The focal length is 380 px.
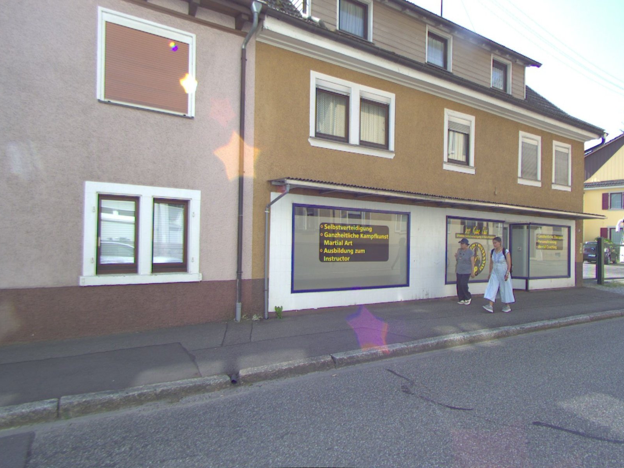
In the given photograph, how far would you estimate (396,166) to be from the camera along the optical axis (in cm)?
908

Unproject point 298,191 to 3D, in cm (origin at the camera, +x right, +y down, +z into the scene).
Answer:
(-28, -82, 774)

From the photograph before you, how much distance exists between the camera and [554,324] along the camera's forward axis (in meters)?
7.79

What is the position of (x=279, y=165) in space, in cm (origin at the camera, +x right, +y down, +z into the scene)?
(-64, -129, 753)

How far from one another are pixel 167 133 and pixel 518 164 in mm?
10314

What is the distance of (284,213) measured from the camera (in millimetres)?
7582

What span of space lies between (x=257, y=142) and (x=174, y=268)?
8.76 feet

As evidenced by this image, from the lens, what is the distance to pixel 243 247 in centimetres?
714

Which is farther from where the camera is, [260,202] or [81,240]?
[260,202]

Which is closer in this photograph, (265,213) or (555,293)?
(265,213)

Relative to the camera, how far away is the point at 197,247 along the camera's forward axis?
674 cm

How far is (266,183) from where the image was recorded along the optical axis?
7339 mm

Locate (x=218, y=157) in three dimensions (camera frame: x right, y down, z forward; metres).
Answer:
(-1.66, -1.30, 6.87)

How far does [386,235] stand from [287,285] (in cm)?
285

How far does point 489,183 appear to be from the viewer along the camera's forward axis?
11.0m

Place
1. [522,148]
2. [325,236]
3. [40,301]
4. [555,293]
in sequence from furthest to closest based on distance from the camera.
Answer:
[522,148], [555,293], [325,236], [40,301]

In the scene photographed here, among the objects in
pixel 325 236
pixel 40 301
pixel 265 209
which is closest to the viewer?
pixel 40 301

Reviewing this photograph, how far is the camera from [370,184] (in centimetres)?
870

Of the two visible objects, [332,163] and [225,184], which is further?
[332,163]

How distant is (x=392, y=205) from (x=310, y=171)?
2297mm

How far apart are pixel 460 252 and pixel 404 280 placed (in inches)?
64.1

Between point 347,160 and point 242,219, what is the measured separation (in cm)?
269

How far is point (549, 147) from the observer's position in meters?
12.6
